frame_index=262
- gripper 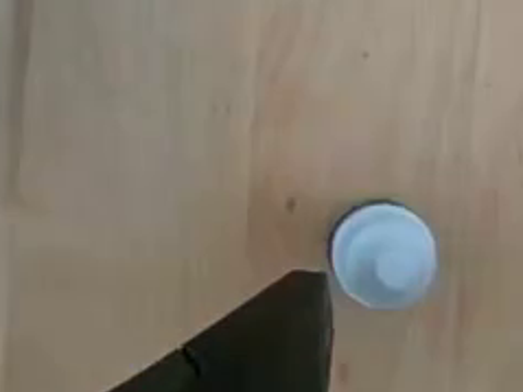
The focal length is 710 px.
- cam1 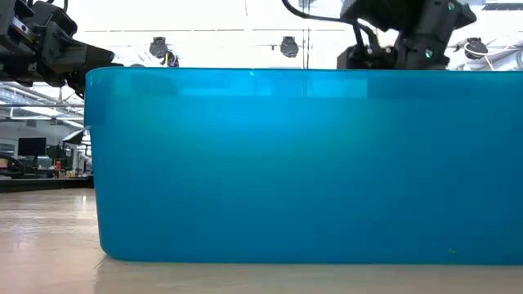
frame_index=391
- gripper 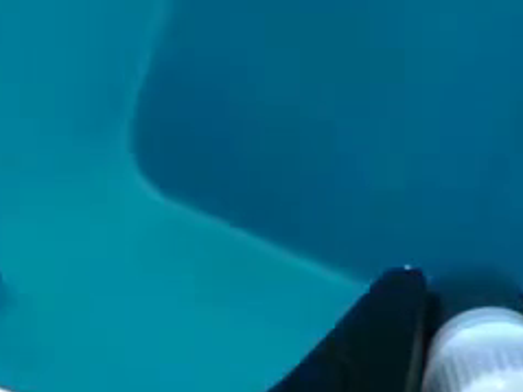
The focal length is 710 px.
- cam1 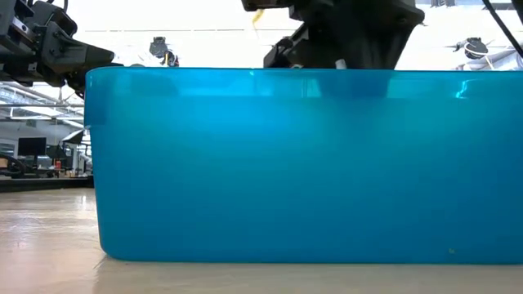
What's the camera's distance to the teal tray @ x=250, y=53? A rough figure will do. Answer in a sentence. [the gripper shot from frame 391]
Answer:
From the lens, the teal tray @ x=250, y=53 is about 17 cm away.
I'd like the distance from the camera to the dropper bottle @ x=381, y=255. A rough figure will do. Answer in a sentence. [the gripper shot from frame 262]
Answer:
The dropper bottle @ x=381, y=255 appears at a camera distance of 13 cm.
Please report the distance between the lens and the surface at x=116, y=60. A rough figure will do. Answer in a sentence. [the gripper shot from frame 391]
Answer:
In camera coordinates, the surface at x=116, y=60 has a depth of 17 cm.
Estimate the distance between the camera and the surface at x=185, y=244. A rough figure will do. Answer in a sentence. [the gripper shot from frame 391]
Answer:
The z-distance from the camera to the surface at x=185, y=244 is 19 cm.
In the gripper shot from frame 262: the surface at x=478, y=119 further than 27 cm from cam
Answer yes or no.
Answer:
No
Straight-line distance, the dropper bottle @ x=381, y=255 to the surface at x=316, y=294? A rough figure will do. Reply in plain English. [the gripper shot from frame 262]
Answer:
Straight-line distance, the dropper bottle @ x=381, y=255 to the surface at x=316, y=294: 4 cm.
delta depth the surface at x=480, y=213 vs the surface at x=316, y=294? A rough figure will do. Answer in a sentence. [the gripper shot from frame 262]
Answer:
Subtracting the depth of the surface at x=316, y=294 from that of the surface at x=480, y=213 gives 6 cm.
